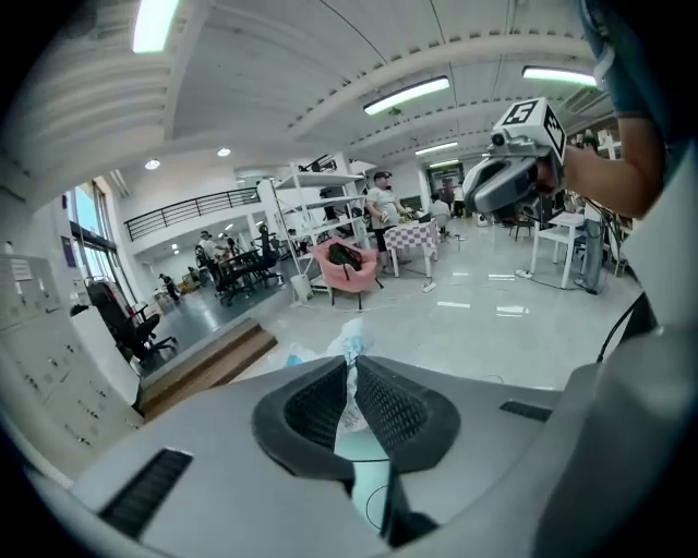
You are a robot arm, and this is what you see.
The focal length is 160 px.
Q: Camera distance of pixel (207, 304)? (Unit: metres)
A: 4.79 metres.
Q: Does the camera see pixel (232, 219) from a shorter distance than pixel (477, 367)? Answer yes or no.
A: No.
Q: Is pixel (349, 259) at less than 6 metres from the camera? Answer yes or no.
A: Yes.
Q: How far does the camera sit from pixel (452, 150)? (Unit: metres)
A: 8.48 metres.
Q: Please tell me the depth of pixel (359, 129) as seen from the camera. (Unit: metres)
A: 4.84 metres.
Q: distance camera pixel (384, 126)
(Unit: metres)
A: 4.99 metres.
